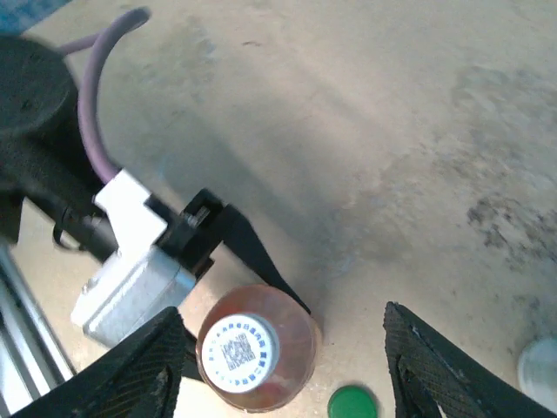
Operator: Which wording, closer to or farther from, turns 'the white cap at pixel (237, 350) is ___ the lens than the green cap at pixel (352, 402)' into a correct statement?
Robot: closer to
Operator: In image pixels, stepping by dx = x of the green cap at pixel (352, 402) minus x of the white cap at pixel (237, 350) moves you which way, left or right?
Robot: right
Operator: To nest the white cap at pixel (237, 350) onto the green cap at pixel (352, 402), which horizontal direction must the white cap at pixel (237, 350) move as the camera sees it: right or left?
Robot: right
